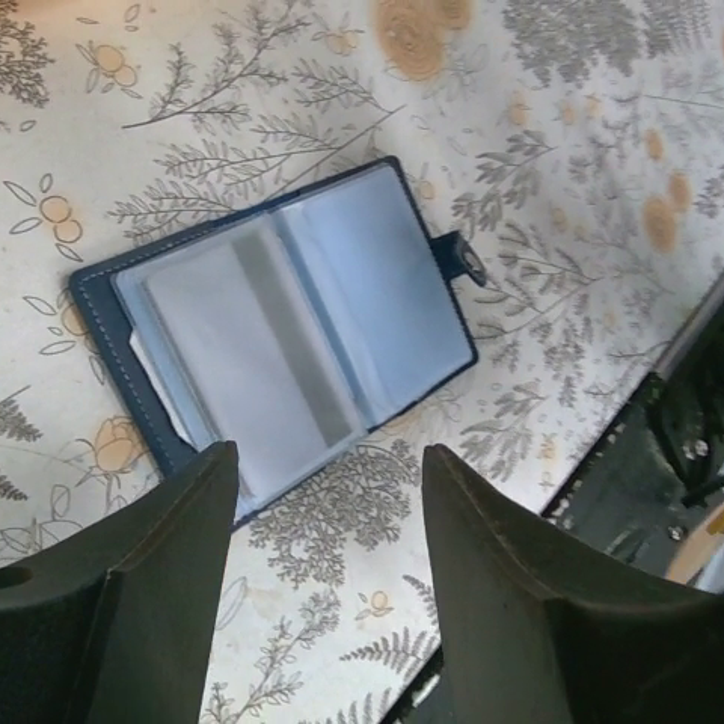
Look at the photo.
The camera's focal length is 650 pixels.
I want to know the distance between the gripper fingertips and the card holder located at column 276, row 325. In cm, please. Answer: Roughly 10.2 centimetres.
